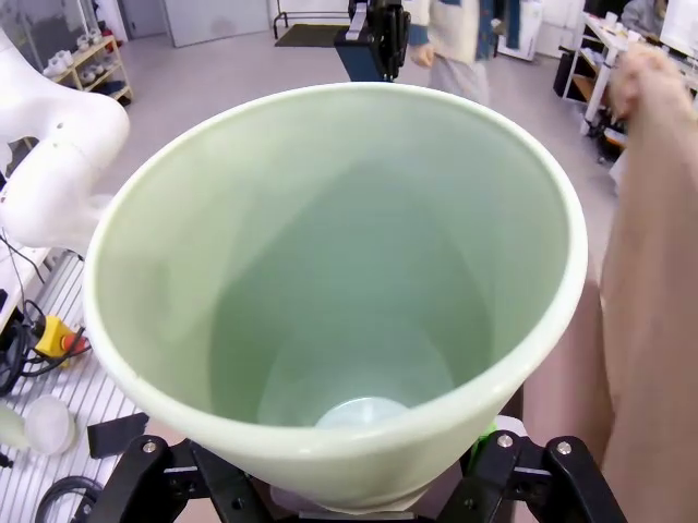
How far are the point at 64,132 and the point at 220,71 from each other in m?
2.940

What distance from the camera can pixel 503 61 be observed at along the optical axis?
2.913m

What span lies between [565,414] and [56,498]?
815 millimetres

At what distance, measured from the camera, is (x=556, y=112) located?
2422mm

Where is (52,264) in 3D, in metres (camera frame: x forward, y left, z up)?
(0.756, 0.723, 0.016)

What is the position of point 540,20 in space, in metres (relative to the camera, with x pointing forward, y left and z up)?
(2.609, -1.575, 2.122)

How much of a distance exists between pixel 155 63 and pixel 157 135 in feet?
4.912

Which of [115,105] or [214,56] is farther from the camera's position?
[214,56]

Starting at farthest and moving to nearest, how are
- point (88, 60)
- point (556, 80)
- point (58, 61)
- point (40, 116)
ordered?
point (556, 80) > point (88, 60) > point (58, 61) > point (40, 116)

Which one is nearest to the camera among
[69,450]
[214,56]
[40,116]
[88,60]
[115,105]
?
[40,116]

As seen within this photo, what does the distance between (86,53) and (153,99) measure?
27.57 inches

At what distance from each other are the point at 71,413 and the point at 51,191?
1.321 ft

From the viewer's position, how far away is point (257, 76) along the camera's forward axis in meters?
2.729

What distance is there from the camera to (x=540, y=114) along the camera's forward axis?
94.17 inches

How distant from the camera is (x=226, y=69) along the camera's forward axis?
2.857 meters

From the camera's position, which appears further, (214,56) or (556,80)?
(214,56)

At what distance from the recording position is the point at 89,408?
1.875 feet

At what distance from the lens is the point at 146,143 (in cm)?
227.5

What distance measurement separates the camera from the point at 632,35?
1666 mm

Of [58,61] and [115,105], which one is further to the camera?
[58,61]

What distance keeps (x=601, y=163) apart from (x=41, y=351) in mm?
2745

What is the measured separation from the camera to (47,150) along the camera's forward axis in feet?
1.246

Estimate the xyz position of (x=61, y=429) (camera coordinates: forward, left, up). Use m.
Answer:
(0.502, 0.498, -0.271)
